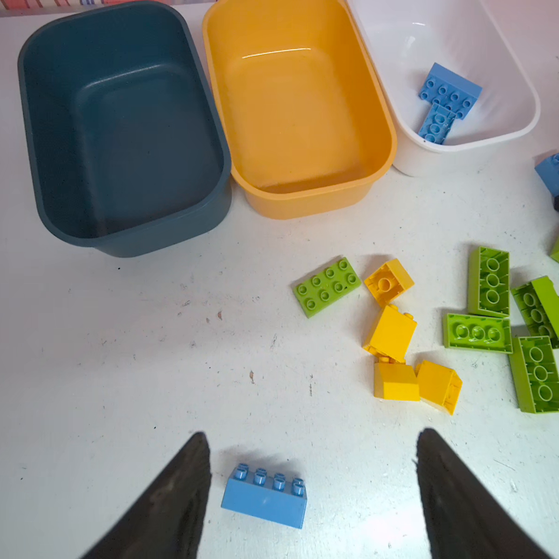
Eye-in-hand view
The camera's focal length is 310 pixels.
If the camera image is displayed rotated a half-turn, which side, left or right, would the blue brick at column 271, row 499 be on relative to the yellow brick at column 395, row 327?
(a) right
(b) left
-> a
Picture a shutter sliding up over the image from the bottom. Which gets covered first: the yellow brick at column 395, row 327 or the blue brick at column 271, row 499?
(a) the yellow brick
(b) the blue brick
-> b
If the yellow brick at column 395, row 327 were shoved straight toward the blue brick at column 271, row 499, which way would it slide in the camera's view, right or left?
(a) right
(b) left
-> b
